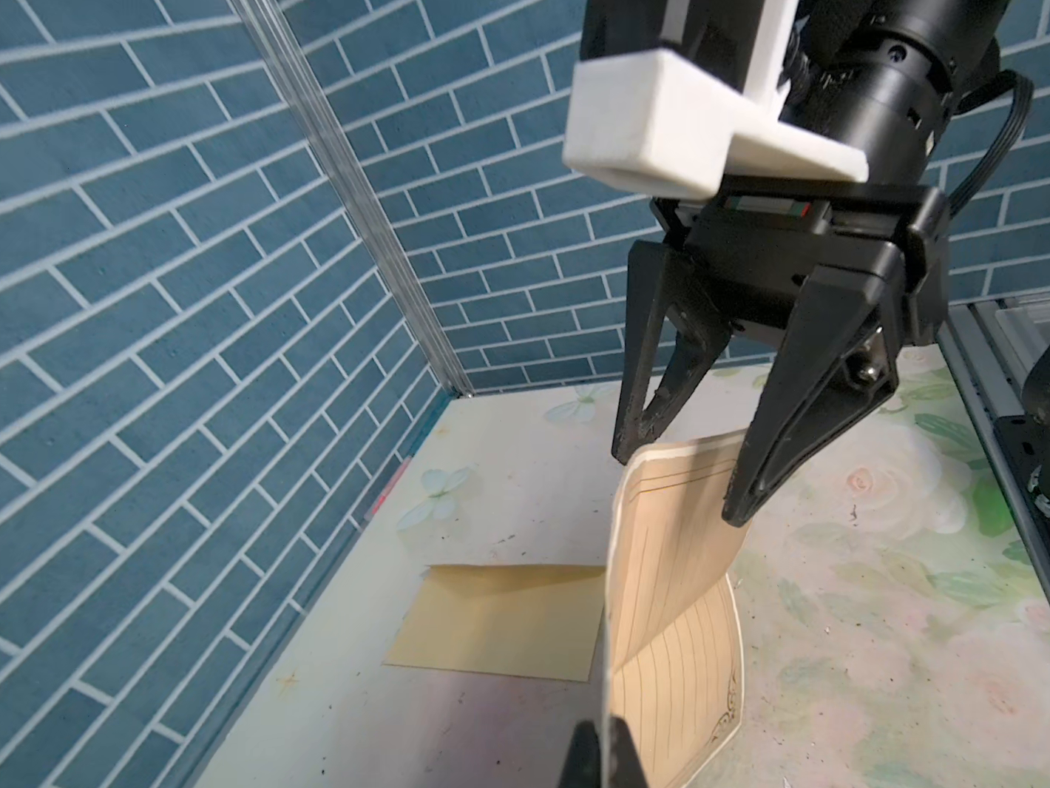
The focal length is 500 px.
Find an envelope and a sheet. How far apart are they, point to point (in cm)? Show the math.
Envelope: pixel (506, 621), depth: about 49.4 cm
Sheet: pixel (673, 567), depth: about 20.5 cm
Gap in the image plane: about 16.5 cm
Depth gap = 49.4 - 20.5 = 28.9 cm
Distance = sqrt(gap in the image plane^2 + depth gap^2) = sqrt(16.5^2 + 28.9^2) = 33.3 cm
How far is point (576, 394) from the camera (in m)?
0.749
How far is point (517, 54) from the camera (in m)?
0.562
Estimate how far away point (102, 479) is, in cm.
44.2
